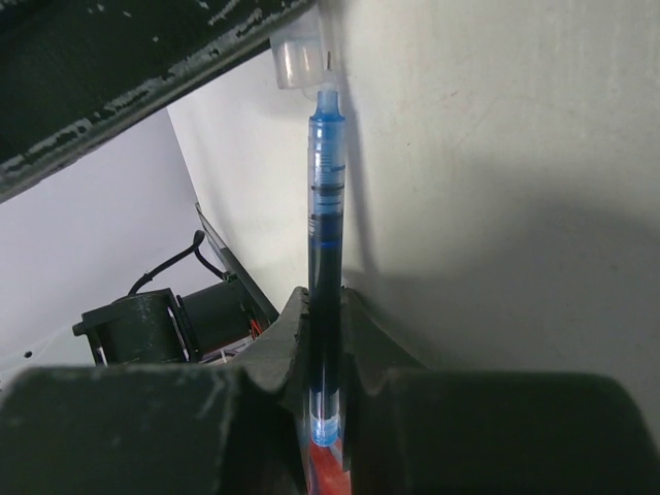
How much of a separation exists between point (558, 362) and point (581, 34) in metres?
0.05

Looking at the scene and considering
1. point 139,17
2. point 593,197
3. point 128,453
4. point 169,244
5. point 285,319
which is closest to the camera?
point 128,453

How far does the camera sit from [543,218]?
6.1 centimetres

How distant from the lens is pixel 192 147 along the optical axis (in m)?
0.44

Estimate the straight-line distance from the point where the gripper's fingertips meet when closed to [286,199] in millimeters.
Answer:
55

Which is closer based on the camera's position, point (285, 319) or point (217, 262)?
point (285, 319)

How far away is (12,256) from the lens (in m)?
0.57

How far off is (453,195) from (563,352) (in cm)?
3.4

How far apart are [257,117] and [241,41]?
0.10 meters

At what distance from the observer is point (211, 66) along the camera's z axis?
79 millimetres

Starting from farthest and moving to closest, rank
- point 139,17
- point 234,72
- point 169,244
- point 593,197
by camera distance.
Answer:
point 169,244, point 234,72, point 139,17, point 593,197

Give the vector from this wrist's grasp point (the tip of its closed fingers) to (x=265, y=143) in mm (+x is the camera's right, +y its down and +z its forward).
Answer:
(-28, -66, 31)

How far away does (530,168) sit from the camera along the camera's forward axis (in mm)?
60

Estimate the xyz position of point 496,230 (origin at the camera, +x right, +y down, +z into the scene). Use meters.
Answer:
(0.029, -0.003, 0.070)

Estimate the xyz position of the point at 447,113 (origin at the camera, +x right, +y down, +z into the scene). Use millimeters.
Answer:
(21, -24, 71)

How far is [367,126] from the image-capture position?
0.318ft

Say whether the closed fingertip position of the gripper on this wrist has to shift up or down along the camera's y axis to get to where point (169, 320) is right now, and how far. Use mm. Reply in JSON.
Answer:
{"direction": "down", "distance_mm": 47}

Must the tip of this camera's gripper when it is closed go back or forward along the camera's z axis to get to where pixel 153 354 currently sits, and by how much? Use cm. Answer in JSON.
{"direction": "forward", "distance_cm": 19.3}

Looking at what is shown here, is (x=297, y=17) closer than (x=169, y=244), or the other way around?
(x=297, y=17)

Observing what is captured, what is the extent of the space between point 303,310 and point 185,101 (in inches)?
12.69

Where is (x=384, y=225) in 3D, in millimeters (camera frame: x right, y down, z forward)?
(14, -7, 107)

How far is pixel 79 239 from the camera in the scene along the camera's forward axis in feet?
1.98

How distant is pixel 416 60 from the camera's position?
0.241 ft

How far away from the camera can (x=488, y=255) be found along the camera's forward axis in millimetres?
75

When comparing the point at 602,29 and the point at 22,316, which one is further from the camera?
the point at 22,316

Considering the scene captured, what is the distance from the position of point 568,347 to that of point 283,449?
0.05 metres
